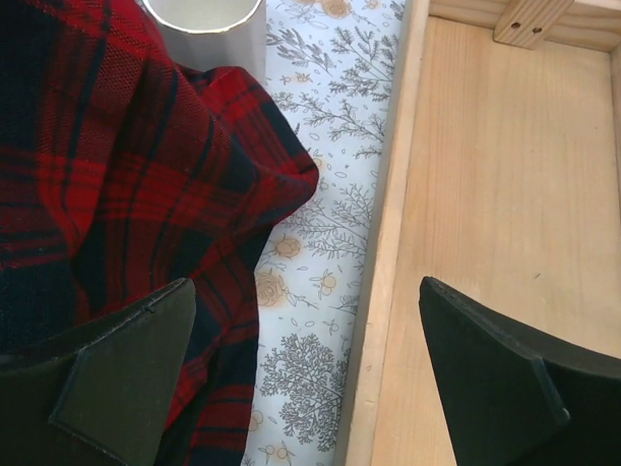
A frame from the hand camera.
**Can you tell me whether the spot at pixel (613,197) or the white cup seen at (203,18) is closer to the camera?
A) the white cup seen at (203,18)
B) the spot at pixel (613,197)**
A)

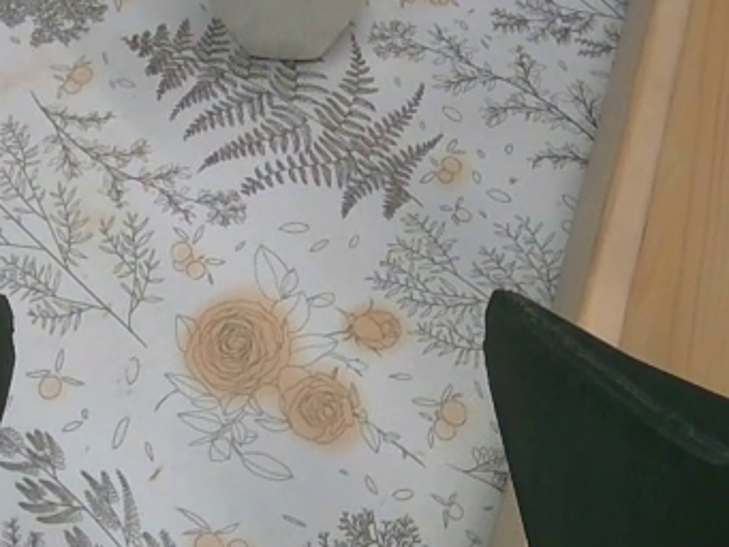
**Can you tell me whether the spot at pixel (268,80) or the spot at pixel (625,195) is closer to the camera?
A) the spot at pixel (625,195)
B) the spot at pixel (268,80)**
A)

